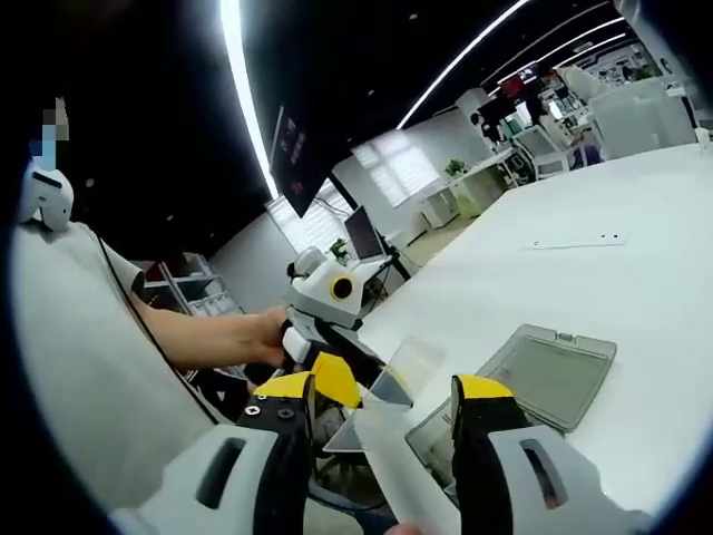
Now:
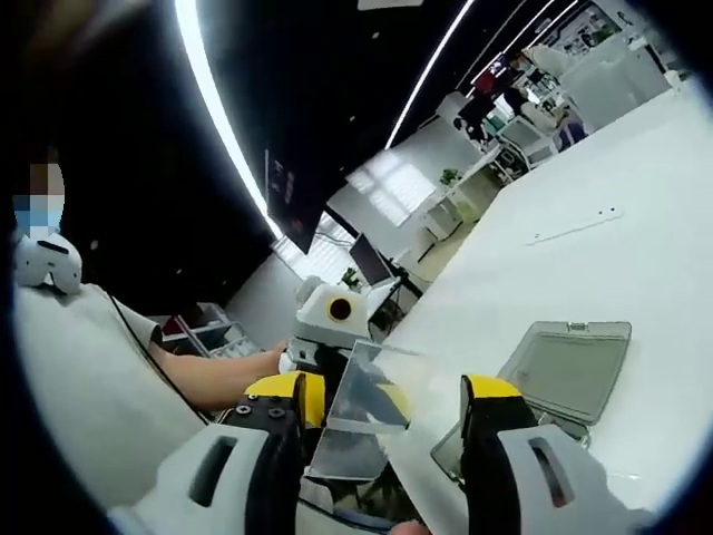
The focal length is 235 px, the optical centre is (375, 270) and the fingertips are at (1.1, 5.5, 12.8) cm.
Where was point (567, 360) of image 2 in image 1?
[551, 367]
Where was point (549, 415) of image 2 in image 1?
[531, 416]
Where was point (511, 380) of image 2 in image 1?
[497, 378]
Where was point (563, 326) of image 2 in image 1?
[551, 333]
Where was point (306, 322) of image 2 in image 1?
[308, 296]
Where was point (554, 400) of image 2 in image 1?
[535, 404]
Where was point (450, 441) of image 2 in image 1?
[426, 428]
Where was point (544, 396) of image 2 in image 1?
[526, 398]
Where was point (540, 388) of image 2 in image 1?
[524, 390]
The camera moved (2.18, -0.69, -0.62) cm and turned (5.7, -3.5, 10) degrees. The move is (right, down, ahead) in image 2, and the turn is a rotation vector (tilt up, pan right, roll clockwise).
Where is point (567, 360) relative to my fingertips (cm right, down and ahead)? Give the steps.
Same point in image 1: (551, 367)
Lens distortion: noticeable, but triangulation still works here
Corrected for the turn = (551, 367) rotated by (-5.7, 3.5, -10) degrees = (601, 364)
Parallax in x = 601 - 567 = 34 px
Pixels from centre = 601 - 375 = 226 px
Depth = (focal length * move right - pixels from centre * move ahead) / parallax = (235 * 2.18 - 226 * (-0.62)) / 34 = (512.3 - (-140.12)) / 34 = 652.42 / 34 = 19.2 cm
Right of the camera ≈ 22.7 cm
Down from the camera ≈ 10.6 cm
Offset = (right, down, depth) - fingertips = (22.7, 10.6, 19.2) - (1.1, 5.5, 12.8) = (21.6, 5.1, 6.4) cm
Would closing now pinch that exact spot? no
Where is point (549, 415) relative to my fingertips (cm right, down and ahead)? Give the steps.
Same point in image 1: (531, 416)
Lens distortion: noticeable, but triangulation still works here
Corrected for the turn = (531, 416) rotated by (-5.7, 3.5, -10) degrees = (593, 424)
Parallax in x = 593 - 549 = 44 px
Pixels from centre = 593 - 375 = 218 px
Depth = (focal length * move right - pixels from centre * move ahead) / parallax = (235 * 2.18 - 218 * (-0.62)) / 44 = (512.3 - (-135.16)) / 44 = 647.46 / 44 = 14.7 cm
Right of the camera ≈ 16.9 cm
Down from the camera ≈ 14.0 cm
Offset = (right, down, depth) - fingertips = (16.9, 14.0, 14.7) - (1.1, 5.5, 12.8) = (15.8, 8.5, 1.9) cm
Would closing now pinch that exact spot? no
